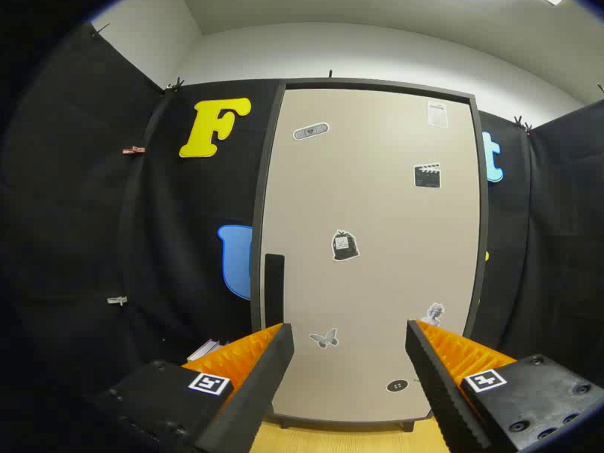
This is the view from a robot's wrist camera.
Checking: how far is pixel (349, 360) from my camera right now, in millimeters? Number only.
372
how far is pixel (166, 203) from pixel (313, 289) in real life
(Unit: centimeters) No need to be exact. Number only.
79
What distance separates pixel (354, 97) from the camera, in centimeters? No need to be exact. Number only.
37
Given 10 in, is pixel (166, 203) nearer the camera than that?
No
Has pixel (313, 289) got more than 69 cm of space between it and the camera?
No
